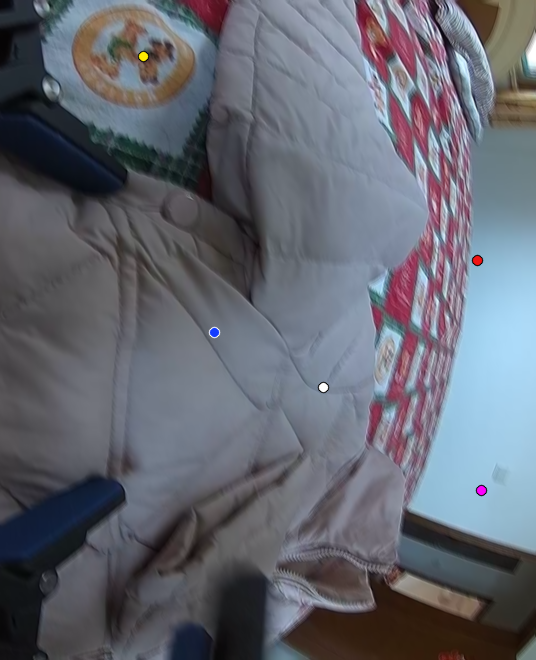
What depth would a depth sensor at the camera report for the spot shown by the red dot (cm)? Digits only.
168.3

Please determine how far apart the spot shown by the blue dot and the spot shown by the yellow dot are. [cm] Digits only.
11.3

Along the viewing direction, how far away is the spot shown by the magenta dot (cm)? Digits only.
157.5

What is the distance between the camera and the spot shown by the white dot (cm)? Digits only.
19.6

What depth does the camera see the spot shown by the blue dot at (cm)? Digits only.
12.1

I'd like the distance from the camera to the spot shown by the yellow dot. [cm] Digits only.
9.2

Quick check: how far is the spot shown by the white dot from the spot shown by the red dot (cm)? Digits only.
196.4

